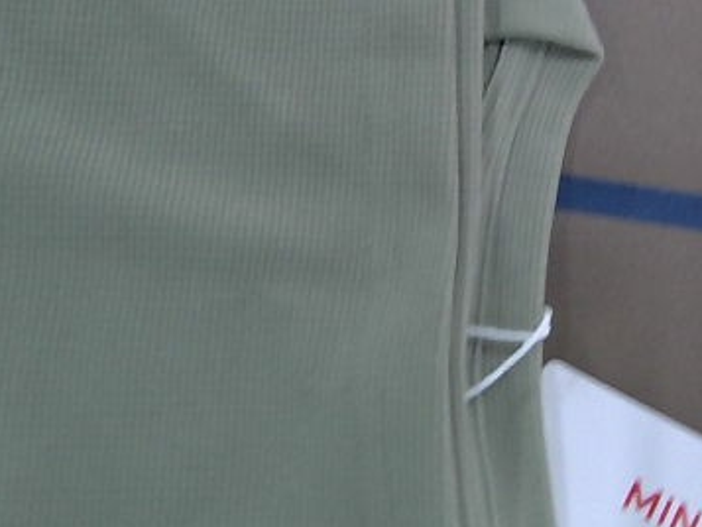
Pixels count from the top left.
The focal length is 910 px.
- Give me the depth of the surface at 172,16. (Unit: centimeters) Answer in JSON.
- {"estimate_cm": 23.2}
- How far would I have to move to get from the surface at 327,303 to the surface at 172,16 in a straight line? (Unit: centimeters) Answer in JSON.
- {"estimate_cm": 8.2}
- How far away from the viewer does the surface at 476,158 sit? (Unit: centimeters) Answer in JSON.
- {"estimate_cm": 22.6}
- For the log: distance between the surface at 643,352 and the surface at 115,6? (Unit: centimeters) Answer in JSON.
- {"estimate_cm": 16.1}
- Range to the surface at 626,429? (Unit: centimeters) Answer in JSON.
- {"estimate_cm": 23.0}
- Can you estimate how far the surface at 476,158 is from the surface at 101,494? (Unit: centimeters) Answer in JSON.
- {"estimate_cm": 12.3}
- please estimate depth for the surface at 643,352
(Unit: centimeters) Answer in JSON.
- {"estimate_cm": 23.0}
